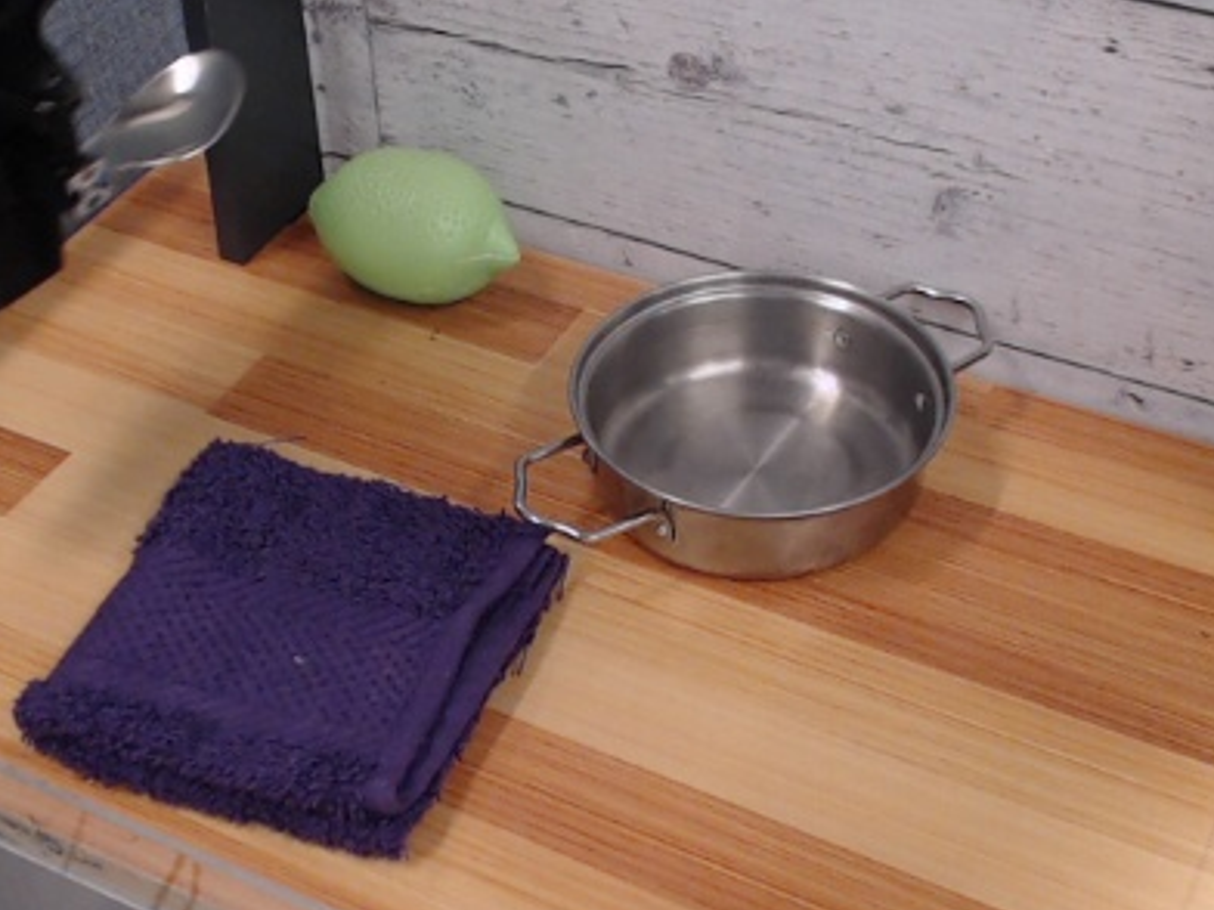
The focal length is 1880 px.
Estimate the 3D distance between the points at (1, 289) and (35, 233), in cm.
1.8
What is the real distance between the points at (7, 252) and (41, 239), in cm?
1.0
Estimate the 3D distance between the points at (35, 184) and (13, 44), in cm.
3.0
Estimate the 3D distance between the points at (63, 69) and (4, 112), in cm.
2.0
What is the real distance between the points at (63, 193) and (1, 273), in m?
0.037
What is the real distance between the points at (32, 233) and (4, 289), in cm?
1.7
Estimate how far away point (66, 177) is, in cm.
40.7
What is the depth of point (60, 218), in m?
0.445
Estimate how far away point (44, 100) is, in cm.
39.5
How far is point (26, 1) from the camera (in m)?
0.424
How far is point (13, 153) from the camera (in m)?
0.414
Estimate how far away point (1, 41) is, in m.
0.413
